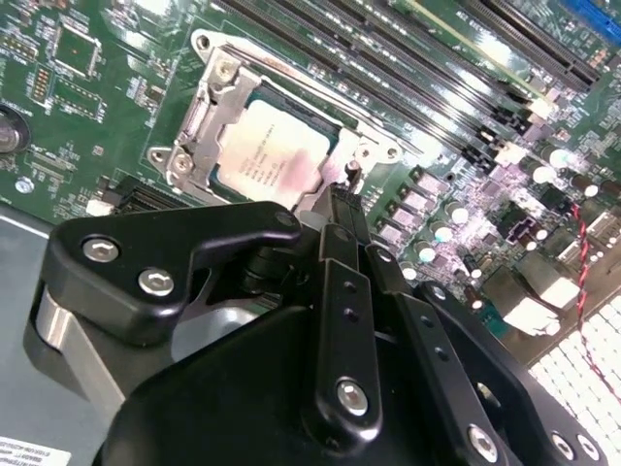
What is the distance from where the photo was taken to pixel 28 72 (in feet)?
0.532

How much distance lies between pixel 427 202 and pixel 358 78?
6.9 cm

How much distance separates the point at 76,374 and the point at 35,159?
5.93 inches

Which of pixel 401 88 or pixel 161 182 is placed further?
pixel 161 182

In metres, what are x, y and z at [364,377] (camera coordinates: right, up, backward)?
(0.010, -0.027, -0.070)

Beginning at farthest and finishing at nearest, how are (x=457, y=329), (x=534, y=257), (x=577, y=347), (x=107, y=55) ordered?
(x=534, y=257) > (x=577, y=347) > (x=107, y=55) > (x=457, y=329)

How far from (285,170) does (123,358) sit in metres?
0.119

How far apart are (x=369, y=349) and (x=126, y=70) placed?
0.504 feet

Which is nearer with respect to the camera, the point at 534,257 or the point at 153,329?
the point at 153,329

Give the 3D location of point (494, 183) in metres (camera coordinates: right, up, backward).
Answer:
(0.090, 0.022, -0.187)

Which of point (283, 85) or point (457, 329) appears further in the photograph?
point (283, 85)

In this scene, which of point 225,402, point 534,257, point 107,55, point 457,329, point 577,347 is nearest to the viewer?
point 225,402

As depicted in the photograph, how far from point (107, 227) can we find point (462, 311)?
0.100m

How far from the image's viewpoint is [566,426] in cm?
8.7

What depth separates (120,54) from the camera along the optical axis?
0.159 metres

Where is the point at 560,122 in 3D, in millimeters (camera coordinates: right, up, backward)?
(114, 48, -172)

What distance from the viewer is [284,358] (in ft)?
0.248

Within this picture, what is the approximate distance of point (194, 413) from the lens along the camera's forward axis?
58mm

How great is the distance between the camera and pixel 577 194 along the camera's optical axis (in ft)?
0.617

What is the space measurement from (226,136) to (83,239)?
104 millimetres

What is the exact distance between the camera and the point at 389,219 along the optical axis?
0.193m

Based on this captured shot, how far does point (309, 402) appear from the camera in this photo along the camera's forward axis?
6.4 centimetres

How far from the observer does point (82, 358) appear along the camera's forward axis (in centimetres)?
7.0
